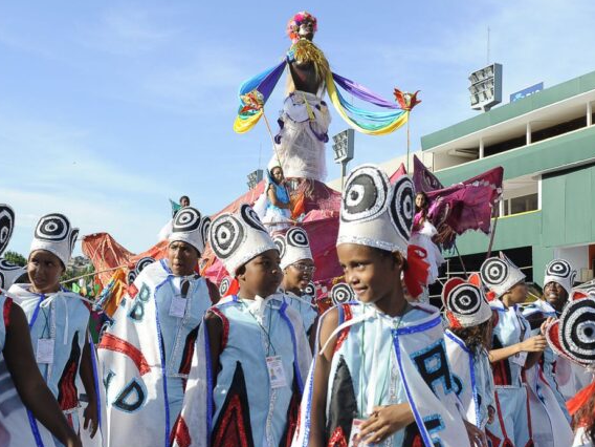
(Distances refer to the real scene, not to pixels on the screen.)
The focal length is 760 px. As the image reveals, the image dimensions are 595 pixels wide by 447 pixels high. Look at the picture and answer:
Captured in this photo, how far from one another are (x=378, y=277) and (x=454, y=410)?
0.63 metres

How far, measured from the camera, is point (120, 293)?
31.2ft

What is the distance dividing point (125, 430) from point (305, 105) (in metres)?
7.47

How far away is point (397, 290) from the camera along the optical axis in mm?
3248

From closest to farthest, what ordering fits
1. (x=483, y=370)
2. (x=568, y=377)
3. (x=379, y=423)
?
(x=379, y=423), (x=483, y=370), (x=568, y=377)

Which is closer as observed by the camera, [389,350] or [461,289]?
[389,350]

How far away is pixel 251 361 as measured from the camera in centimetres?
443

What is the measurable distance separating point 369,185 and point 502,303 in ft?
13.6

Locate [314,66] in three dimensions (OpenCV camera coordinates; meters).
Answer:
(0.28, -2.56, 12.50)

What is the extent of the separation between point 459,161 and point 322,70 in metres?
26.8

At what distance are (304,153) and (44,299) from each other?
693 centimetres

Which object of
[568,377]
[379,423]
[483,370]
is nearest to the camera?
[379,423]

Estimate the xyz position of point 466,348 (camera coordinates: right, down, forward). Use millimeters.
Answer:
(1249, 924, 5622)

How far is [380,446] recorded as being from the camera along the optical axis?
301cm

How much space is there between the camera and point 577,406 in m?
3.69

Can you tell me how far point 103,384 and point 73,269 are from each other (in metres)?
25.1

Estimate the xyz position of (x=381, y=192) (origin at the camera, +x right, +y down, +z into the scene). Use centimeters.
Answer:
(35, -13, 315)

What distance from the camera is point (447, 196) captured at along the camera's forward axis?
10.7 meters

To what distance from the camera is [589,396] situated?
11.8ft

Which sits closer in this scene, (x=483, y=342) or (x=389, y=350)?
(x=389, y=350)

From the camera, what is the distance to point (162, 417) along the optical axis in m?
5.63

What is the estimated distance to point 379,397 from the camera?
122 inches

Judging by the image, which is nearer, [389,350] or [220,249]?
[389,350]
